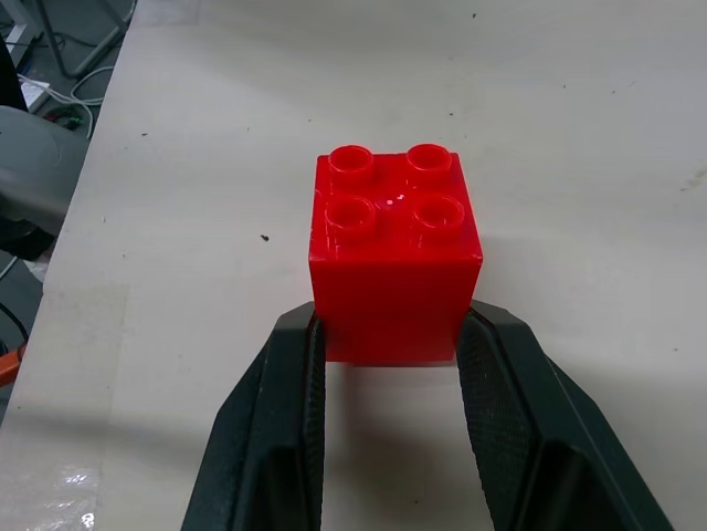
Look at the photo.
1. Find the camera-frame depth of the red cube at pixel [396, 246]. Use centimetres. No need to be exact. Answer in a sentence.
The range from the camera to the red cube at pixel [396, 246] is 8 cm.
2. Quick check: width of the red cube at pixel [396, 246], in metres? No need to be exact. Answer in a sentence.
The breadth of the red cube at pixel [396, 246] is about 0.03 m.
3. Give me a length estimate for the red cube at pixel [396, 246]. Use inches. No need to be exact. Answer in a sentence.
The maximum extent of the red cube at pixel [396, 246] is roughly 2 in.
